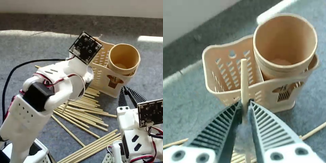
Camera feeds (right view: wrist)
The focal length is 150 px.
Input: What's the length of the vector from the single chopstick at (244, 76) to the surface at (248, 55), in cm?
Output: About 12.8 cm
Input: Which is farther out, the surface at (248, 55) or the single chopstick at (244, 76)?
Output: The surface at (248, 55)
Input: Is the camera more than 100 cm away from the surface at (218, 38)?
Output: No
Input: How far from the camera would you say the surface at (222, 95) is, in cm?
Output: About 19.4 cm
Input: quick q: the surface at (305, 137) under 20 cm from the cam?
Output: No
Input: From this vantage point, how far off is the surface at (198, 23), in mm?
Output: About 461 mm
